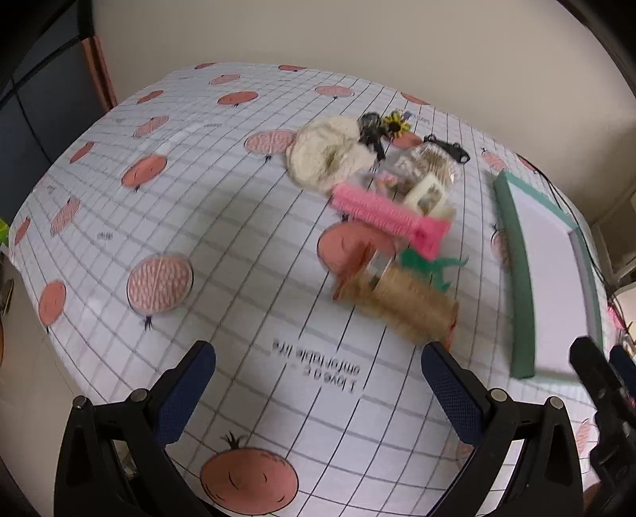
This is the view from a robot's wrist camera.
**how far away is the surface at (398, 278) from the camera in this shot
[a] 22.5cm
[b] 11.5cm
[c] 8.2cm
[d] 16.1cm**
[d] 16.1cm

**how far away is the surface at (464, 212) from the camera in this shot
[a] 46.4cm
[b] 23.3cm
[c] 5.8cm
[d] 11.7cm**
[b] 23.3cm

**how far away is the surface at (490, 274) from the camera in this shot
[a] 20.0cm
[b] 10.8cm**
[a] 20.0cm

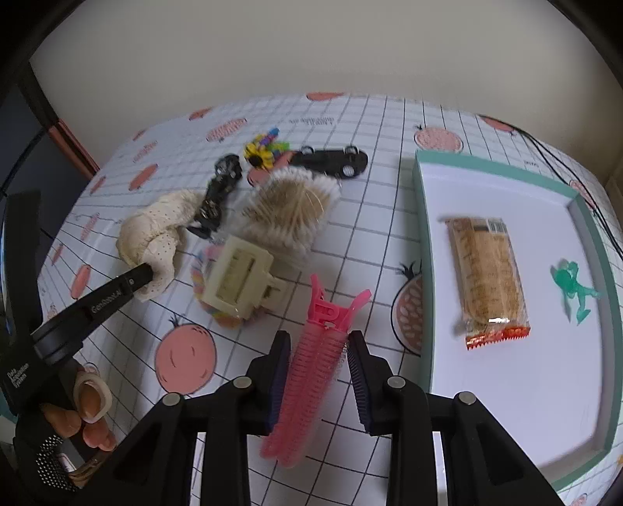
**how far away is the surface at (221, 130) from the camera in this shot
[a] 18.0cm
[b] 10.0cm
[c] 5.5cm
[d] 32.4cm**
[d] 32.4cm

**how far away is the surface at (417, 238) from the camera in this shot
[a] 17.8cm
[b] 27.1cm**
[a] 17.8cm

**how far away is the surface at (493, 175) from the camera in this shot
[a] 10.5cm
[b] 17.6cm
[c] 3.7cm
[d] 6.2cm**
[b] 17.6cm

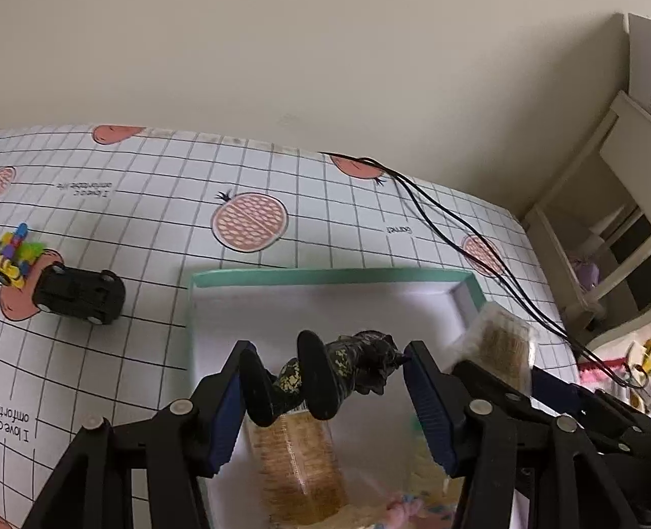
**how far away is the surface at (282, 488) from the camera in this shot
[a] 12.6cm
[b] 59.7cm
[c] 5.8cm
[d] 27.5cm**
[a] 12.6cm

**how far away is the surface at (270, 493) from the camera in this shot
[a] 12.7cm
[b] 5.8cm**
[a] 12.7cm

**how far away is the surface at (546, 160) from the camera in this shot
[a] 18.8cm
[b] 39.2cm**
[b] 39.2cm

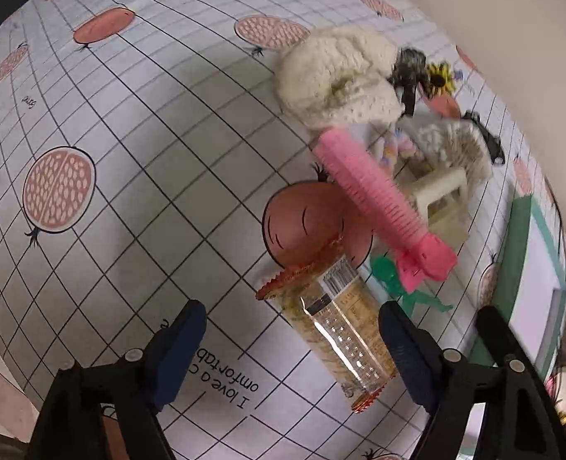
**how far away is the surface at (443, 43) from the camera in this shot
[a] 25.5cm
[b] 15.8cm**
[a] 25.5cm

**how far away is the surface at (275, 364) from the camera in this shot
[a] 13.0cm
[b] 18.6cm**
[a] 13.0cm

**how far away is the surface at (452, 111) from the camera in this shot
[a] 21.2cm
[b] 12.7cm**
[a] 21.2cm

